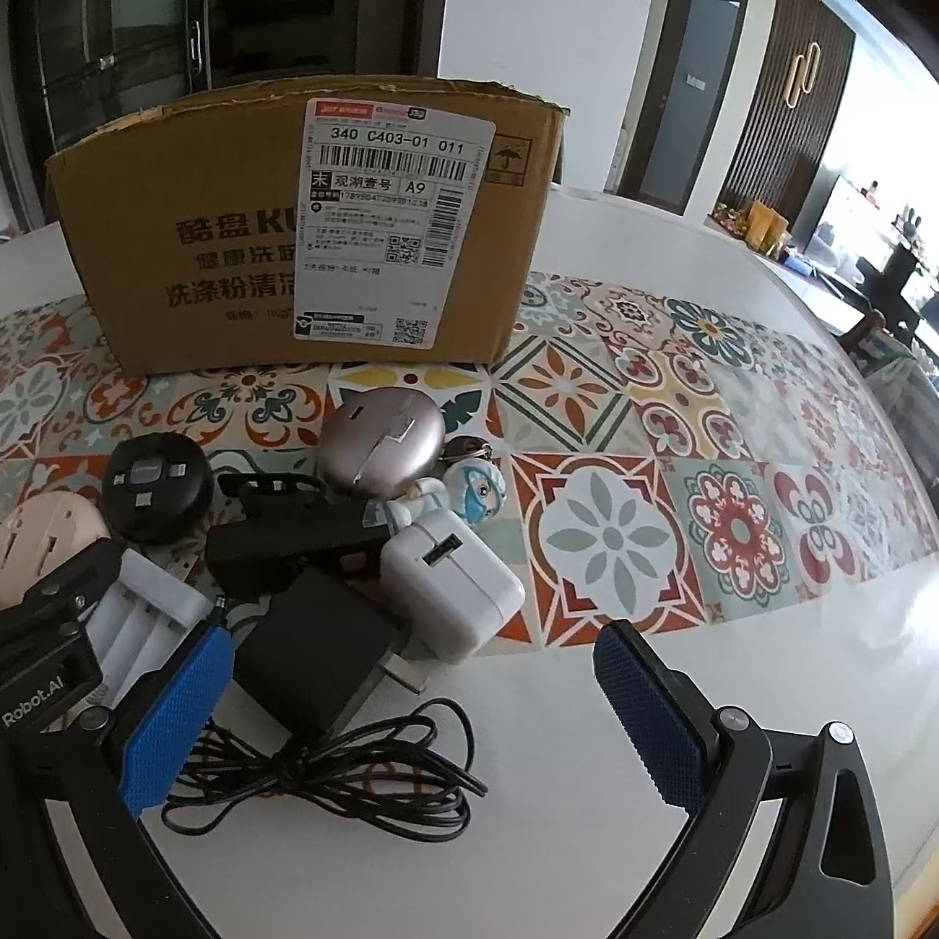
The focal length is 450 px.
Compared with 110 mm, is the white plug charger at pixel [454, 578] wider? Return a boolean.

False

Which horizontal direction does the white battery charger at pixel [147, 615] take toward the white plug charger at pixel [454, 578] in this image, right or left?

Right.

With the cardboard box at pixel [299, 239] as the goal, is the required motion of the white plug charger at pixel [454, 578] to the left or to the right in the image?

Left.

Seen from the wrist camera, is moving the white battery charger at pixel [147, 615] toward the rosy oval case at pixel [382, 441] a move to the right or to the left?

Right.

